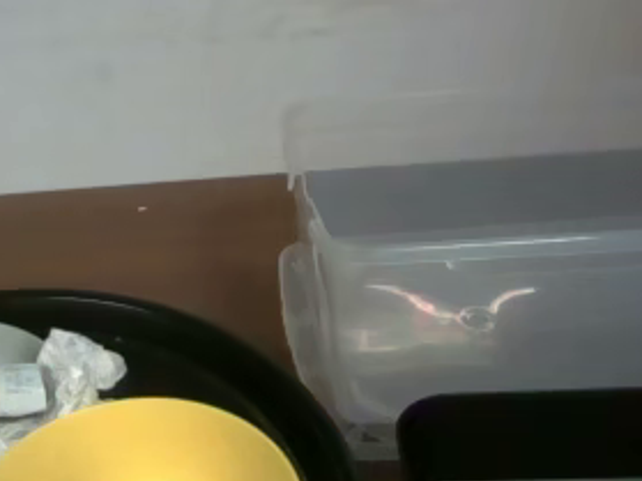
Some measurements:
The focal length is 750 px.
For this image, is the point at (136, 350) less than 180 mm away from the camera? No
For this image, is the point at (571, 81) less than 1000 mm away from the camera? Yes
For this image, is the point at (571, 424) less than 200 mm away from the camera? No
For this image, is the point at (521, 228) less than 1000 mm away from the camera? Yes
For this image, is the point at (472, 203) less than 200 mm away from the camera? No
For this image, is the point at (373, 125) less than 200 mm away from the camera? No
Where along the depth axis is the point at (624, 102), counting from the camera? Roughly 638 mm from the viewpoint.
